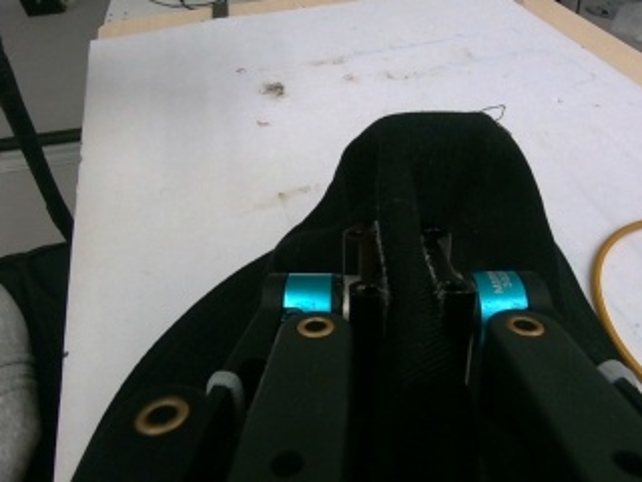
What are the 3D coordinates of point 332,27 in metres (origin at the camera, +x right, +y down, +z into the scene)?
(0.013, -0.247, 0.502)

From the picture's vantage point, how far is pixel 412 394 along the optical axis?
0.076m

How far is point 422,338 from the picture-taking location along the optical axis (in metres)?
0.080

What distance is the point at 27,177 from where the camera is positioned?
1.323 m

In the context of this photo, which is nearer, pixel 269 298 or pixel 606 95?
pixel 269 298

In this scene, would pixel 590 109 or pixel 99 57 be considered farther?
pixel 99 57

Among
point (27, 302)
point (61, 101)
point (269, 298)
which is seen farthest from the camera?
point (61, 101)

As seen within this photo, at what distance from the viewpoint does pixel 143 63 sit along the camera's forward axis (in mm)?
457

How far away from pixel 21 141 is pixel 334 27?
357 millimetres

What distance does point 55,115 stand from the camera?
5.011 ft

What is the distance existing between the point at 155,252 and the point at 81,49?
1.983 meters

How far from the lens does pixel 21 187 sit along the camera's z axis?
4.244 feet

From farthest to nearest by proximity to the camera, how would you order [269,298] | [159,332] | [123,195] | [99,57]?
[99,57] → [123,195] → [159,332] → [269,298]

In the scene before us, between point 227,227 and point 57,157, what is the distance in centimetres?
132.5

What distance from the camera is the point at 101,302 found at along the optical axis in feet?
0.854

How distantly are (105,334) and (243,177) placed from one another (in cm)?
14.2

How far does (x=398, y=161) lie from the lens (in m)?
0.145

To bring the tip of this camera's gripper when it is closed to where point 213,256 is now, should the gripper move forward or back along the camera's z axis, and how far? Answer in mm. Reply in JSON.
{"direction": "forward", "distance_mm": 167}

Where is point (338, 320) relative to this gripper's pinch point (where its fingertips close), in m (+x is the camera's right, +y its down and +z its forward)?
(-0.013, 0.007, -0.039)

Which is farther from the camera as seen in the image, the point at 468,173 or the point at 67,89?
the point at 67,89

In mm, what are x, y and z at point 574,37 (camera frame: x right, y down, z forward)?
(300, -241, 495)

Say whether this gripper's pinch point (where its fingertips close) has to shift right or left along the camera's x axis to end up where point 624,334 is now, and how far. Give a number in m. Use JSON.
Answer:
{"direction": "right", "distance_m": 0.151}

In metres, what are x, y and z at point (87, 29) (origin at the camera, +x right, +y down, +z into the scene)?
(-1.038, -0.944, 1.993)

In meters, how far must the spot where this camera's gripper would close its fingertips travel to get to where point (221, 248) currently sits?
0.188

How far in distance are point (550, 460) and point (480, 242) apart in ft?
0.406

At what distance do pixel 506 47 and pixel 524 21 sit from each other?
82mm

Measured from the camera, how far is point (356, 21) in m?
0.512
